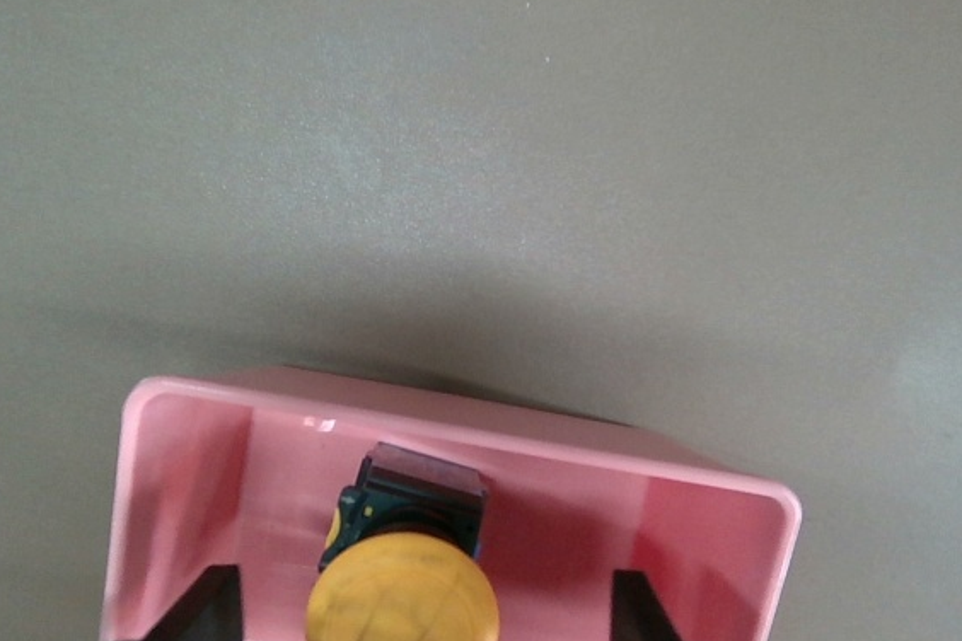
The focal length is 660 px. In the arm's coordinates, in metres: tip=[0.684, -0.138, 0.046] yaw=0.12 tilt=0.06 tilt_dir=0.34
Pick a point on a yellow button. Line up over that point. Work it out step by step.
Yellow button: pixel (401, 611)
Spot straight below the gripper: (433, 588)
Error right in the image ≈ -0.006 m
Error up in the image ≈ 0.014 m (as if seen from straight overhead; perspective puts the point's pixel below the landing spot)
Image right, in the arm's axes = (cos(yaw), sin(yaw)) = (cos(0.12), sin(0.12)) = (0.993, 0.120)
Image up, in the arm's axes = (-sin(yaw), cos(yaw)) = (-0.120, 0.993)
Move = error right × image right + error up × image up = -0.006 × (0.993, 0.120) + 0.014 × (-0.120, 0.993) = (-0.008, 0.013) m
Target = tip + move = (0.684, -0.138) + (-0.008, 0.013) = (0.676, -0.125) m
Length of the move = √((-0.008)² + 0.013²) = 0.015 m
Lined up before the move (within 0.02 m)? 0.015 < 0.02, so yes
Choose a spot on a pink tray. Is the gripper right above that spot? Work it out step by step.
Pink tray: pixel (239, 461)
Spot straight below the gripper: (433, 588)
Error right in the image ≈ -0.057 m
Error up in the image ≈ 0.024 m
Image right, in the arm's axes = (cos(yaw), sin(yaw)) = (cos(0.12), sin(0.12)) = (0.993, 0.120)
Image up, in the arm's axes = (-sin(yaw), cos(yaw)) = (-0.120, 0.993)
Move = error right × image right + error up × image up = -0.057 × (0.993, 0.120) + 0.024 × (-0.120, 0.993) = (-0.059, 0.017) m
Target = tip + move = (0.684, -0.138) + (-0.059, 0.017) = (0.625, -0.121) m
Length of the move = √((-0.059)² + 0.017²) = 0.061 m
Lined up (within 0.02 m)? 0.061 ≥ 0.02, so no
